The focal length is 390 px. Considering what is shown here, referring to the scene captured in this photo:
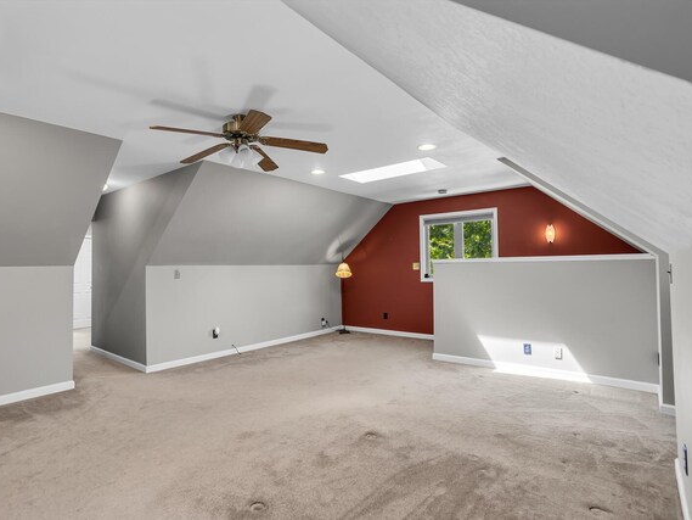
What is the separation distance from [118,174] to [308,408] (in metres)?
3.46

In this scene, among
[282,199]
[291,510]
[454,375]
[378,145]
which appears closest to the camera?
[291,510]

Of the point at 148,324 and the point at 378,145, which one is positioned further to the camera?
the point at 148,324

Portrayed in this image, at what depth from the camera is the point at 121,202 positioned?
5265 millimetres

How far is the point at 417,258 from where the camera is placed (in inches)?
270

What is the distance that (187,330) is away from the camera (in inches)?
206

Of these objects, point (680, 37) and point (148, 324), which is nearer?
point (680, 37)

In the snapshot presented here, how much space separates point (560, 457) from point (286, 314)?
4739mm

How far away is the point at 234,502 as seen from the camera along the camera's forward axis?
2.13 metres

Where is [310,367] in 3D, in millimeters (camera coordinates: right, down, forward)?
(-455, 1369, 5011)

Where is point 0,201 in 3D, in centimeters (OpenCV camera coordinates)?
(-301, -51, 335)

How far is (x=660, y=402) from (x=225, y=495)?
359 cm

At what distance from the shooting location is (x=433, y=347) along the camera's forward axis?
587 centimetres

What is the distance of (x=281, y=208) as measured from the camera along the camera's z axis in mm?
5506

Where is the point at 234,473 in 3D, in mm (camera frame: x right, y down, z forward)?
(-696, 1321, 2421)

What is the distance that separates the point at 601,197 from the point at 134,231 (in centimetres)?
514

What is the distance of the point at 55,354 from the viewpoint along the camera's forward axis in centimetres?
412

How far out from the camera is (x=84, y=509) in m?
2.09

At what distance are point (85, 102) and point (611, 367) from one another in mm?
5260

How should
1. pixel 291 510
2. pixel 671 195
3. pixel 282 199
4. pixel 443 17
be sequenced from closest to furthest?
pixel 443 17, pixel 671 195, pixel 291 510, pixel 282 199

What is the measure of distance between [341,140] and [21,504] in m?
3.34

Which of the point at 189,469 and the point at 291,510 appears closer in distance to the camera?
the point at 291,510

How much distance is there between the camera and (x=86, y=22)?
1828 millimetres
